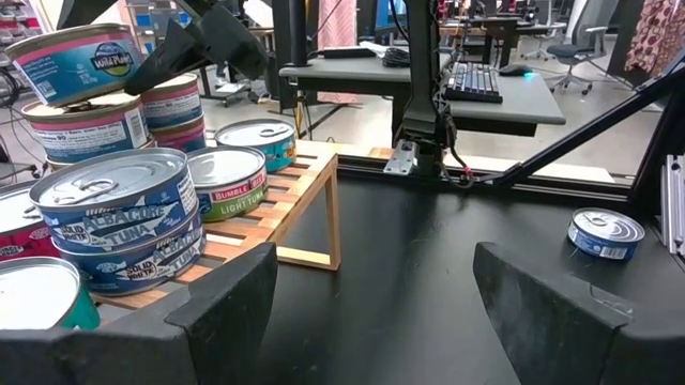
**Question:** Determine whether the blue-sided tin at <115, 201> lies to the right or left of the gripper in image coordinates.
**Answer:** Left

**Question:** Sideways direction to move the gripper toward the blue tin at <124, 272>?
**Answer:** Left

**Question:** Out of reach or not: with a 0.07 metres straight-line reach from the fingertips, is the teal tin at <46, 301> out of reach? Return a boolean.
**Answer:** True

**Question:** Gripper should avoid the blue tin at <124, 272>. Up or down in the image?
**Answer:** Up

